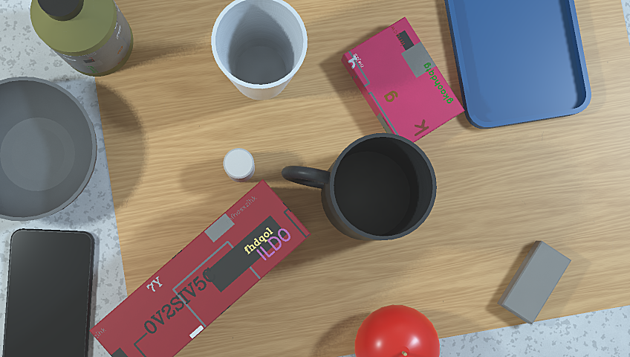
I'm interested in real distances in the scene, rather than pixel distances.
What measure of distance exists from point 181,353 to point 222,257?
13.3cm

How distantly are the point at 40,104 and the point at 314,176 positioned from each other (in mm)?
250

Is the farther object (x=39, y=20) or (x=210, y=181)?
(x=210, y=181)

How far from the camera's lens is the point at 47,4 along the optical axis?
59.9cm

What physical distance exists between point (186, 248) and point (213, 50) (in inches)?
5.84

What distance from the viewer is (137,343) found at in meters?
0.624

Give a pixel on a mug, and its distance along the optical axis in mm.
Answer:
(374, 187), 735 mm

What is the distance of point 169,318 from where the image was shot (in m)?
0.627

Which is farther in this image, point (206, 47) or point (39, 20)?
point (206, 47)

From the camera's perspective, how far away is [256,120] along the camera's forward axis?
0.738m

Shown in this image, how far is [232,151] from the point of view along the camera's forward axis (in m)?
0.689

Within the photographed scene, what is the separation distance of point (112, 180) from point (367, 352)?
0.261 m

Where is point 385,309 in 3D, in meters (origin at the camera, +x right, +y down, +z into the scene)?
(0.057, 0.107, 0.692)

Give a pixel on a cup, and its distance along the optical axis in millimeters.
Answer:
(259, 45), 738 millimeters

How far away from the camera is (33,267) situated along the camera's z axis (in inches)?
27.99

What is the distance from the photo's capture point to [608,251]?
74.7 centimetres

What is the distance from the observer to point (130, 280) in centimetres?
72.2

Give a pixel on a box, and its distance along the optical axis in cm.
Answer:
(203, 278), 63.1 cm

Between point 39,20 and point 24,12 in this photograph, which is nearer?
point 39,20

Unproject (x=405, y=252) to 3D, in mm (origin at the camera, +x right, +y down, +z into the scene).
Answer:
(79, 64, 737)
